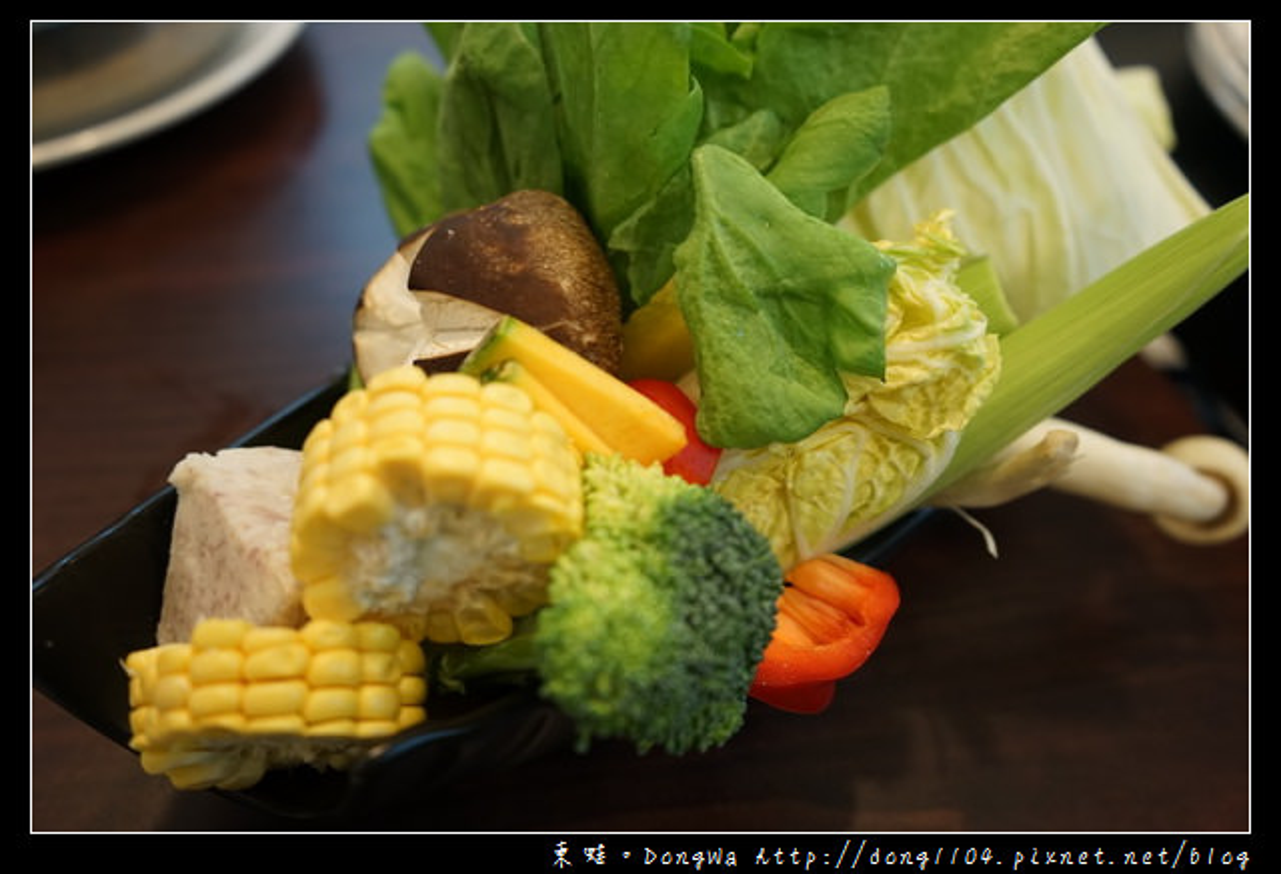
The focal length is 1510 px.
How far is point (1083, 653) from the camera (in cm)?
34.0
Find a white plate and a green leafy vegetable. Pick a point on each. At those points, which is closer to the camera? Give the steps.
White plate: at (139, 81), depth ≈ 44.4 cm
Green leafy vegetable: at (661, 197), depth ≈ 29.6 cm
Comparison: 29.6 < 44.4
Answer: green leafy vegetable
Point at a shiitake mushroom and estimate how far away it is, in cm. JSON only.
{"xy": [489, 287], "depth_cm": 28.1}
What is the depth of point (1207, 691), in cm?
33.5
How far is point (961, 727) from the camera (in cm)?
32.7
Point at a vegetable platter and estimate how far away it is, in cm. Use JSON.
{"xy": [643, 403], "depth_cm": 26.7}
